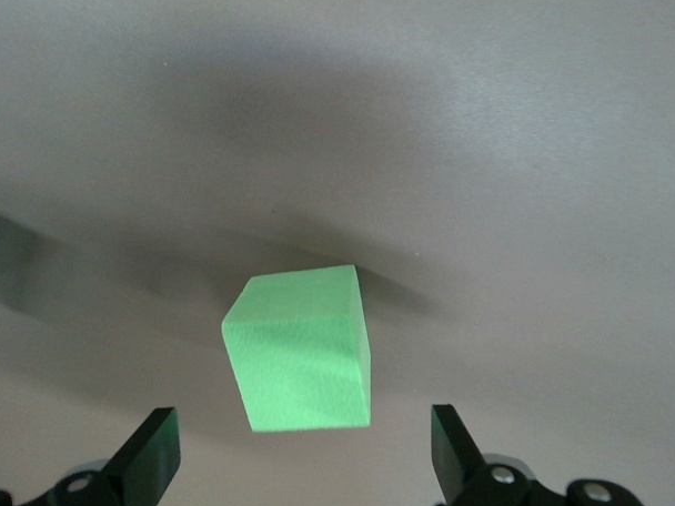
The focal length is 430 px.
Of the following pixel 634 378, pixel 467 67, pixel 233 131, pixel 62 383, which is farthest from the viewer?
pixel 62 383

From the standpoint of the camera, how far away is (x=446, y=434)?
127 millimetres

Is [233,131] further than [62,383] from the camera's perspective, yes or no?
No

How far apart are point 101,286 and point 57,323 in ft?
0.146

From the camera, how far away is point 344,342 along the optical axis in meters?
0.187

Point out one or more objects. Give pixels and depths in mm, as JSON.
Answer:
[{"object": "green block", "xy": [304, 358], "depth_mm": 191}]

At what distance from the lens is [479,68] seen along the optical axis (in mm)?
199

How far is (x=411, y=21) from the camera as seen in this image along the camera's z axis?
0.640ft

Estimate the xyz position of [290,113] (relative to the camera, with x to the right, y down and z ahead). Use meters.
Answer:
(-0.023, -0.069, 0.214)

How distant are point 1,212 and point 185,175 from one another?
118 millimetres

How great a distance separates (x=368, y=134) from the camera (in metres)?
0.213

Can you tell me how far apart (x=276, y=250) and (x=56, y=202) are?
130 mm

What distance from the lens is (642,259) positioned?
220mm

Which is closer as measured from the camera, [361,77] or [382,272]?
[361,77]

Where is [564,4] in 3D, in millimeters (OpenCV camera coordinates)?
(100, -109, 188)

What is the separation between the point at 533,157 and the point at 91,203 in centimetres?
23.7

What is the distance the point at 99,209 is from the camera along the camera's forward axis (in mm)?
241

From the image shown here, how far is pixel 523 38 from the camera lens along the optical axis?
19.3 cm
